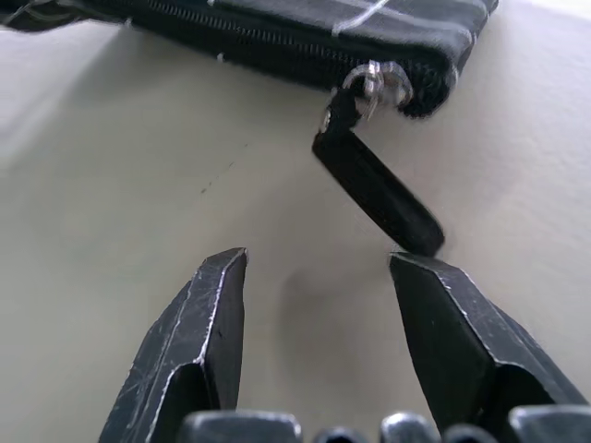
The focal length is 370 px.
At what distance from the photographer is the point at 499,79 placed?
0.455 ft

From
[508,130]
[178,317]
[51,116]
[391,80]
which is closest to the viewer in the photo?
[178,317]

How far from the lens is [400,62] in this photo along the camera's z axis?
0.094m

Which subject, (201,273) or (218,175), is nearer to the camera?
(201,273)

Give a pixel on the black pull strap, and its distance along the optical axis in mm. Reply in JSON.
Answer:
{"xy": [374, 189], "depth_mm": 97}

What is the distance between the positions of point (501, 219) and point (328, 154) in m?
0.061

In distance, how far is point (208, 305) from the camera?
0.067 m

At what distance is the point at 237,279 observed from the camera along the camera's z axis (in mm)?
83

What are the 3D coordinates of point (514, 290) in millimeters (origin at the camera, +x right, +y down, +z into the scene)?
(64, 20, 103)

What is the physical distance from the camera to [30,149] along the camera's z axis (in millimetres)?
179

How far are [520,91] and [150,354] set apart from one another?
0.150 meters

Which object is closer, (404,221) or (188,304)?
(188,304)

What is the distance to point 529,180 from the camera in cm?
11.8

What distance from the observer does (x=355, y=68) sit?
0.326 feet

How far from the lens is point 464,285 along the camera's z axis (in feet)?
0.237

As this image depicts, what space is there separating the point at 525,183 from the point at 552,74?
0.053 metres

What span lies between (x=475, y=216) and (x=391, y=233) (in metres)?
0.034

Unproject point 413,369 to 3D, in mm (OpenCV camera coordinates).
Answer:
(28, 35, 84)
